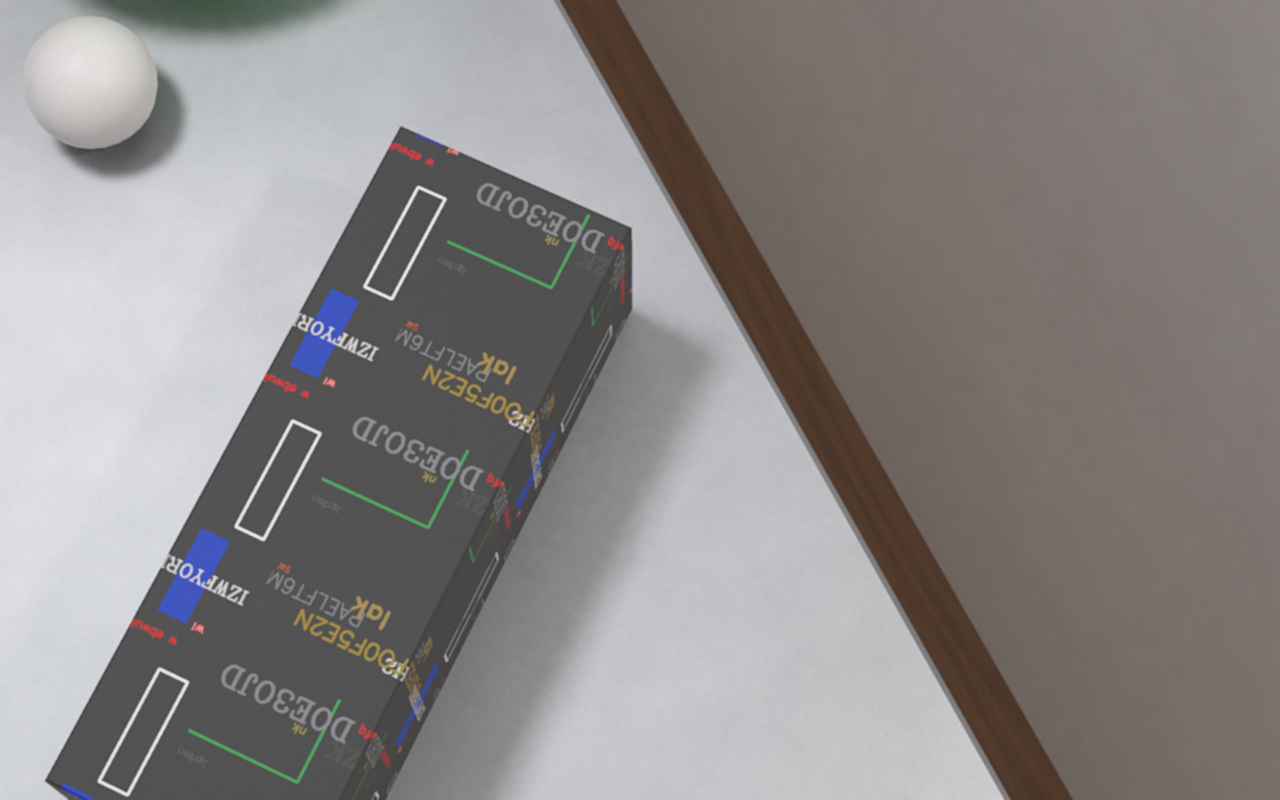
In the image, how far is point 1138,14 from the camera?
1002 millimetres

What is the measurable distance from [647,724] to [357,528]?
0.364 ft

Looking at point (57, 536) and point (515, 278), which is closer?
point (515, 278)

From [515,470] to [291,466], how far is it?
0.061 meters

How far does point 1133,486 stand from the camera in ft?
4.190

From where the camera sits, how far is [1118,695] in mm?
1478

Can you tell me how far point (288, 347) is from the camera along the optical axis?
71.6 cm

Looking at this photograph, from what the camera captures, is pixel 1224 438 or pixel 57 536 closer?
pixel 57 536

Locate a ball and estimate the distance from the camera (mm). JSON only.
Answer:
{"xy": [90, 82], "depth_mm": 774}

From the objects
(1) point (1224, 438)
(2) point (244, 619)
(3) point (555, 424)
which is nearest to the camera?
(2) point (244, 619)

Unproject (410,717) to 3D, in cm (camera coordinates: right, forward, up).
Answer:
(-6.4, 72.6, -8.8)

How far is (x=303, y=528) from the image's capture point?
701 mm

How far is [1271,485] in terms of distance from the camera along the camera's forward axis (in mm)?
1102

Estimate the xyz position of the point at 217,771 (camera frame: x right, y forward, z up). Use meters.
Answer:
(-0.110, 0.681, -0.097)

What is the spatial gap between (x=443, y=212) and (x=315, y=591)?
113 mm

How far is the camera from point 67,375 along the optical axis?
786 millimetres

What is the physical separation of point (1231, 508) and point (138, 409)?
22.09 inches

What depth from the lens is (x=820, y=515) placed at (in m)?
0.773
